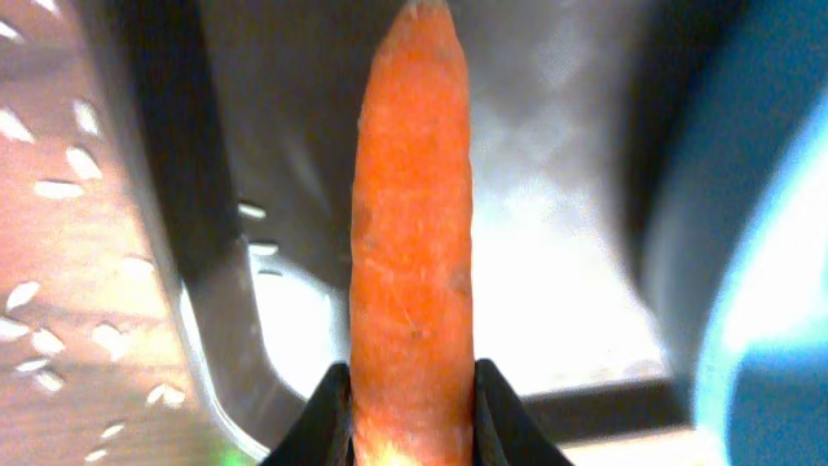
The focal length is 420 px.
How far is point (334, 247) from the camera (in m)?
0.11
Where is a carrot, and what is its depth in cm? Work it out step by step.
Position in the image: (412, 354)
Edges: (352, 232), (468, 232)
Size in pixels = 468 - 352 = 116 px
True size ≈ 2.2 cm
Distance = focal length · true size / size in pixels = 420 · 2.2 / 116 = 8.0 cm
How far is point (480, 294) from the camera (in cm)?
12.2
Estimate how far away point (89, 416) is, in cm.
12.2
